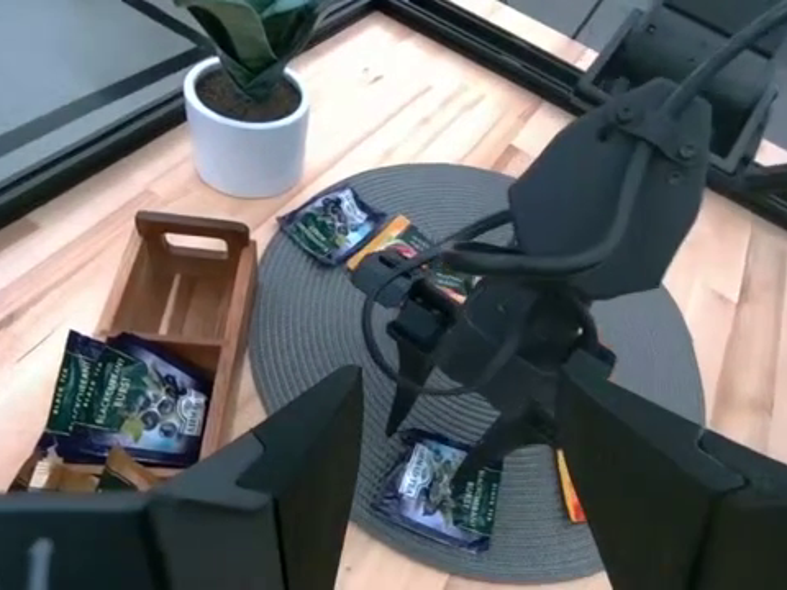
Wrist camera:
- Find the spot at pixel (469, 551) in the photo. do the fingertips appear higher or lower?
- Higher
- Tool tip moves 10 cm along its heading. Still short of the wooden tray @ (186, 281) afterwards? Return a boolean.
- True
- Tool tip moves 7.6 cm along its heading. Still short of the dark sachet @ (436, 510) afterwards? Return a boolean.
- True
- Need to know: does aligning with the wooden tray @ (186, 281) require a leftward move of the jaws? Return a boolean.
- True
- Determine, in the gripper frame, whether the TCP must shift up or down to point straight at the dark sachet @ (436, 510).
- Down
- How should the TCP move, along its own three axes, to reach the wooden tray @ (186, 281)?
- Left: 17.0 cm, then down: 5.8 cm, then forward: 25.5 cm
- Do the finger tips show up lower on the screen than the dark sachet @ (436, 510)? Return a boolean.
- False
